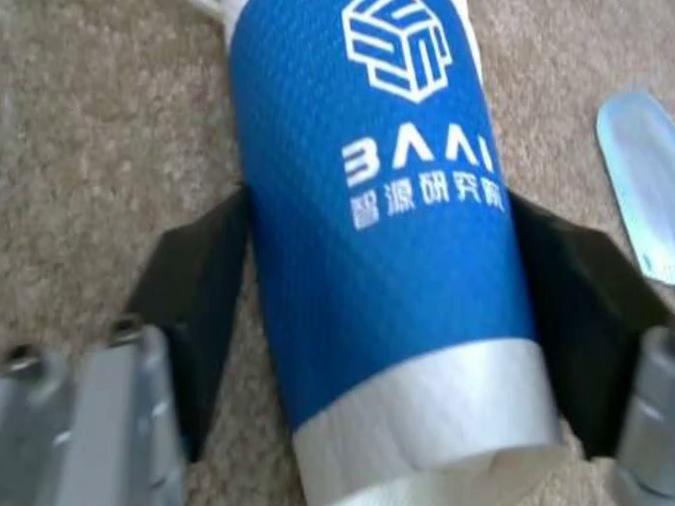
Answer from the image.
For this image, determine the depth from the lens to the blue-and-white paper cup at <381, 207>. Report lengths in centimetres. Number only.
10.5

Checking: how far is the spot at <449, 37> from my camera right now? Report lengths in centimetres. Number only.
12.4

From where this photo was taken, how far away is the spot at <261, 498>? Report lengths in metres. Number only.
0.119

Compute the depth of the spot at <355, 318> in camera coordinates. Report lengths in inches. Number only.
4.1

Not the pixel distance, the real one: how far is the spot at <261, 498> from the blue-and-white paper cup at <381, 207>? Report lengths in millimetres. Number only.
62

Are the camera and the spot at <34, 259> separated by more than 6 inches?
no

